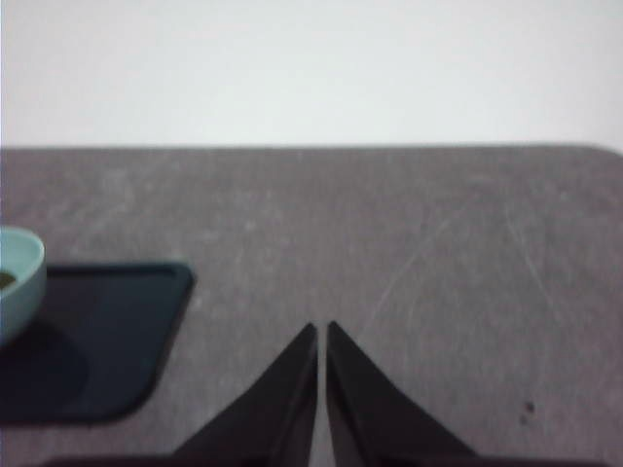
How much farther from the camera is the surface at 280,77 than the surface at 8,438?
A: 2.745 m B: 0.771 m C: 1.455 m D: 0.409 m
D
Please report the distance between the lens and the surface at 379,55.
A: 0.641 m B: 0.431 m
A
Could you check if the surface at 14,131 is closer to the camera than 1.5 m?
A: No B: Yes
B
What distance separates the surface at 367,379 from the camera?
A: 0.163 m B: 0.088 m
B
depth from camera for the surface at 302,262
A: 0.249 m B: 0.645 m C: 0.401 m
C
